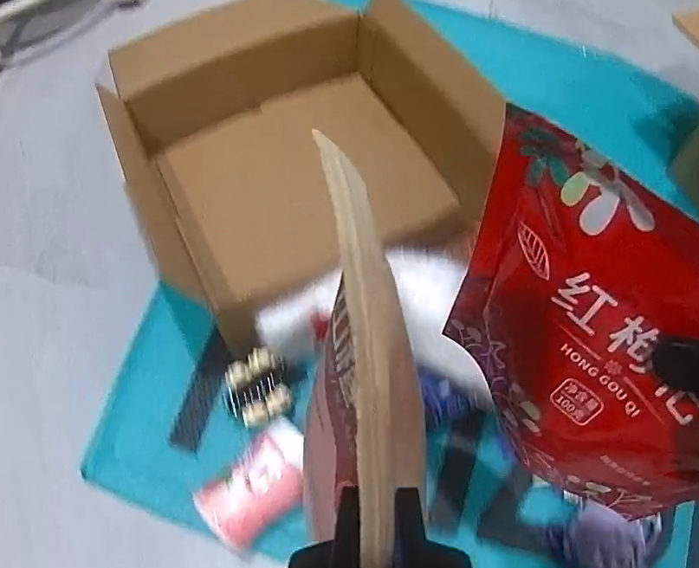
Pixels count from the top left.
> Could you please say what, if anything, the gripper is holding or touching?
A pouch-like package seen edge-on
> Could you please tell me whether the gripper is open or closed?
Closed around an item
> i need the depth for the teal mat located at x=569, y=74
54.9cm
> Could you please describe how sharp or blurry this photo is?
The photo is somewhat blurry, especially around the items on the mat.
